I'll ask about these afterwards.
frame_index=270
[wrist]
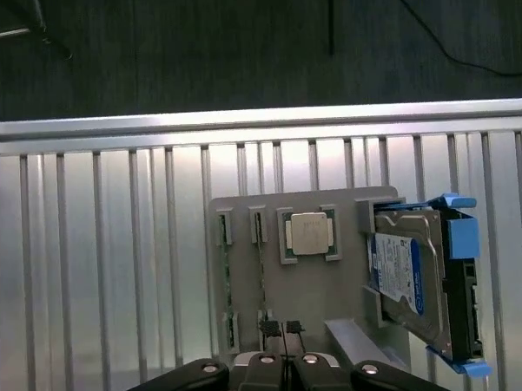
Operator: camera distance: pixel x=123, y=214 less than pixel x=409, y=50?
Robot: Yes
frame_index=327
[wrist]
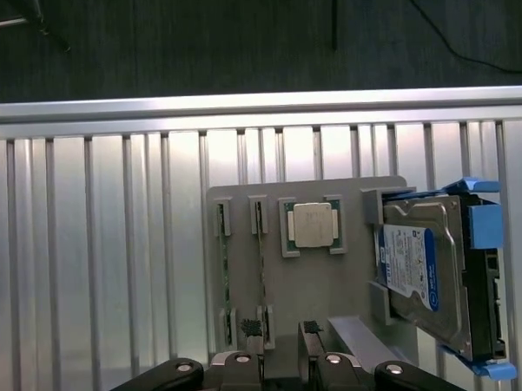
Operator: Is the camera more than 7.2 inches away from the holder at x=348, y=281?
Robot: Yes
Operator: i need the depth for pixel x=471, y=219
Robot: 7.8 inches
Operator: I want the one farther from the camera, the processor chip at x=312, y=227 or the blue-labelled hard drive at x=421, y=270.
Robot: The processor chip
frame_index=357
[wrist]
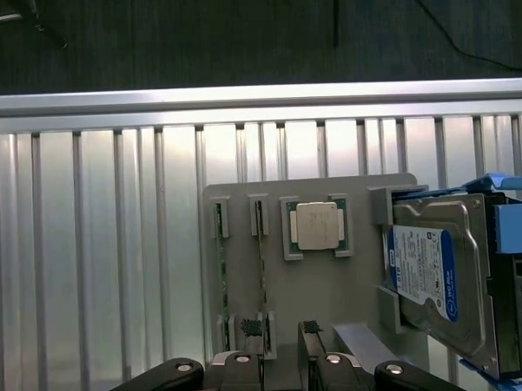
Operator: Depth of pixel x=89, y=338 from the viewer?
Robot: 12.7 inches
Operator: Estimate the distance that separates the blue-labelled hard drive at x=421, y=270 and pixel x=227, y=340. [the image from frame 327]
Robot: 7.3 inches
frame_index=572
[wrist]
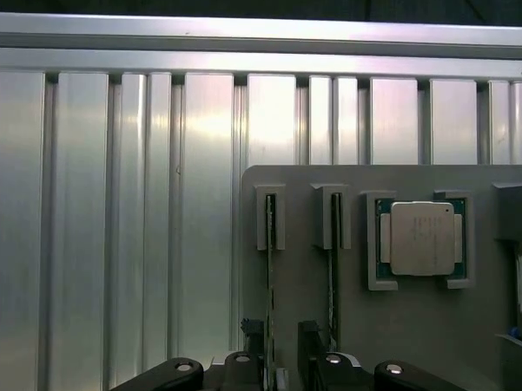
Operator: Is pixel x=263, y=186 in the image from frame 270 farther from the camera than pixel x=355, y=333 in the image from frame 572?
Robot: Yes
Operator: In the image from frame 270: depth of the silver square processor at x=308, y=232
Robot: 14.0 inches
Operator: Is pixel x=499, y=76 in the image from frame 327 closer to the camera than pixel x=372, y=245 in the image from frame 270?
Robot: No
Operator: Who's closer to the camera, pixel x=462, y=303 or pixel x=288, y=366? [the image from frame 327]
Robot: Pixel x=462, y=303
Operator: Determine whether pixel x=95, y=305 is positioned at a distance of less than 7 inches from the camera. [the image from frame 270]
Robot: No
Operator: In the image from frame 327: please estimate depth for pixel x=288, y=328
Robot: 13.4 inches
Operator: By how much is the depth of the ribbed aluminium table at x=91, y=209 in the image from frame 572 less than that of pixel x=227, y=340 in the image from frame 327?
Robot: 4.3 inches
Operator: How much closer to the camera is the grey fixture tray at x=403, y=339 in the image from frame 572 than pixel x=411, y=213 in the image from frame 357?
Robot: 2.1 inches
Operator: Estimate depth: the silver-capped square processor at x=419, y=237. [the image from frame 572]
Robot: 7.7 inches
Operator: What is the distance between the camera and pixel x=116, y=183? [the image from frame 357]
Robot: 13.2 inches
